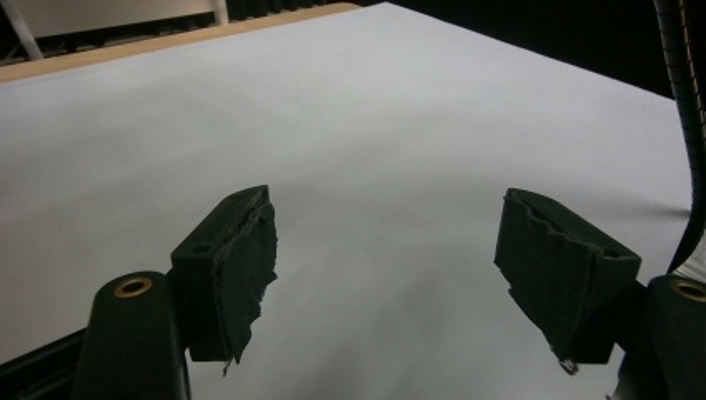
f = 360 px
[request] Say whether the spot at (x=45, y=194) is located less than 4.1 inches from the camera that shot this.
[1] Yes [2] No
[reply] [2] No
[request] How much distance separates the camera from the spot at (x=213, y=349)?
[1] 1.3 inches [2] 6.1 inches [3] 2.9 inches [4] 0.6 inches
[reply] [3] 2.9 inches
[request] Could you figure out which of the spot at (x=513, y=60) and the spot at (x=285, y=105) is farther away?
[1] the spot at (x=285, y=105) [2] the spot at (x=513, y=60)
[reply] [2] the spot at (x=513, y=60)
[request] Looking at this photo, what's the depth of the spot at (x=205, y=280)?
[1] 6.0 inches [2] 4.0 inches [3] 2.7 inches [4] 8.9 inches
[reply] [3] 2.7 inches
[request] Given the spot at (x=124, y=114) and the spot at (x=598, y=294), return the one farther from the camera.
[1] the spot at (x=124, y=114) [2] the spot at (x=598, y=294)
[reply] [1] the spot at (x=124, y=114)
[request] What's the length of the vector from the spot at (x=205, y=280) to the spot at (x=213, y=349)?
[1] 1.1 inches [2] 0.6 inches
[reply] [2] 0.6 inches
